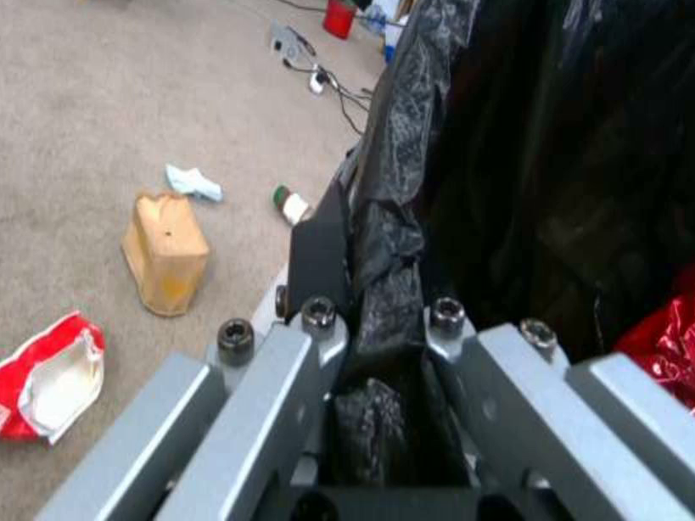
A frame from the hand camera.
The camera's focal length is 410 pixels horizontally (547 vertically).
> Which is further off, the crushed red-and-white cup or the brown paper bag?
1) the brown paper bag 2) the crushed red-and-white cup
1
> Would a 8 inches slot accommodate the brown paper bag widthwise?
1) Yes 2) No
1
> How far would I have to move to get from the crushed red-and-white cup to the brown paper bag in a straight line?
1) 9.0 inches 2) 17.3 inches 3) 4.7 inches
1
